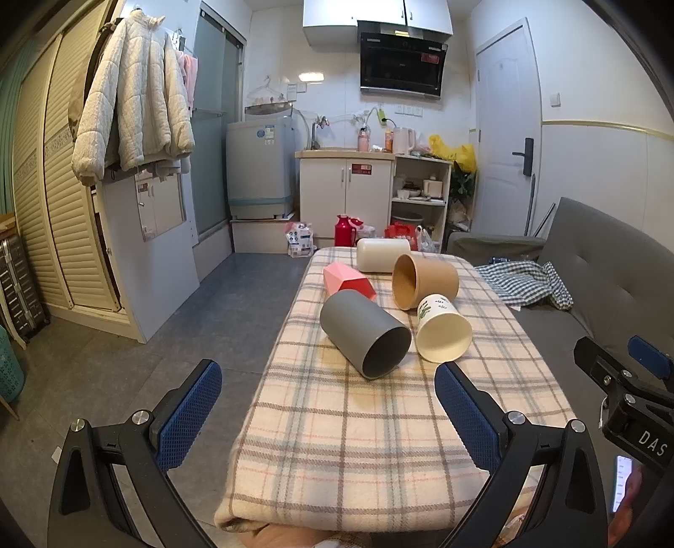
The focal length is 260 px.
**Question:** Please tell me the depth of the grey cup located at (365, 335) as seen from the camera.
**Answer:** 26.2 centimetres.

**Question:** Need the farther of the spot at (491, 196) and the spot at (249, 492) from the camera.
**Answer:** The spot at (491, 196).

**Question:** I want to know how far the spot at (218, 291) is from the camera.
**Answer:** 151.7 centimetres.

**Question:** What's the spatial distance between the grey cup located at (365, 335) and the spot at (490, 280)?
**Answer:** 89.1 centimetres.

**Question:** Quick one: depth of the spot at (544, 336)?
**Answer:** 61.8 centimetres.

**Question:** Is it the case that the spot at (490, 280) is closer to the camera than the spot at (477, 280)?
**Answer:** No.

**Question:** If I'm looking through this camera, how far away is the spot at (444, 249)?
**Answer:** 215.1 centimetres.

